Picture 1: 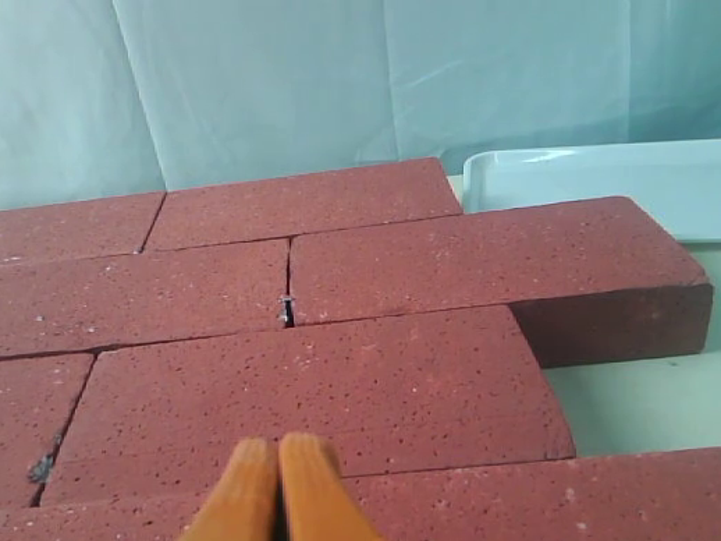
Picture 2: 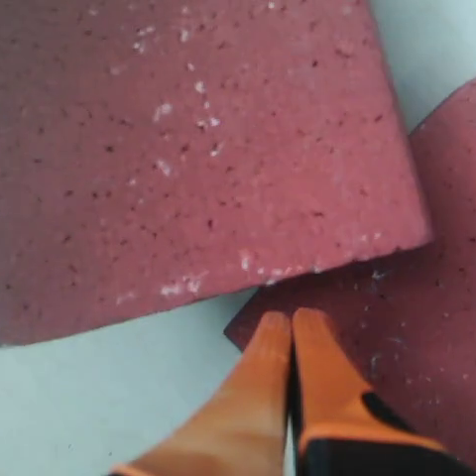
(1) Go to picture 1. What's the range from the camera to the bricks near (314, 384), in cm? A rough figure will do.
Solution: About 35 centimeters.
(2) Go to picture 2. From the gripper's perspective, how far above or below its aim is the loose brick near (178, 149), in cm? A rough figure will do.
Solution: 5 centimeters up.
